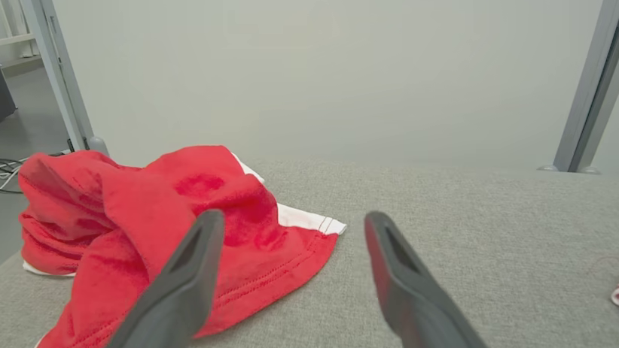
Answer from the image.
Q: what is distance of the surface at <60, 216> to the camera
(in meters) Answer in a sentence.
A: The camera is separated from the surface at <60, 216> by 0.256 meters.
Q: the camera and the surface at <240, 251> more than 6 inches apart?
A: Yes
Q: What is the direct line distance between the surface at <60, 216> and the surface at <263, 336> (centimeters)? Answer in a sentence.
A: The vector from the surface at <60, 216> to the surface at <263, 336> has a length of 17.2 centimeters.
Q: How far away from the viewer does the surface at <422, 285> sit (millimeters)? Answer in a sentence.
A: The surface at <422, 285> lies at roughly 74 millimeters from the camera.
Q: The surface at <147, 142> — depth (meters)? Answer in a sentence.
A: The surface at <147, 142> sits 0.856 meters from the camera.
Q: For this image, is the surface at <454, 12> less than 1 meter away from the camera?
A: Yes
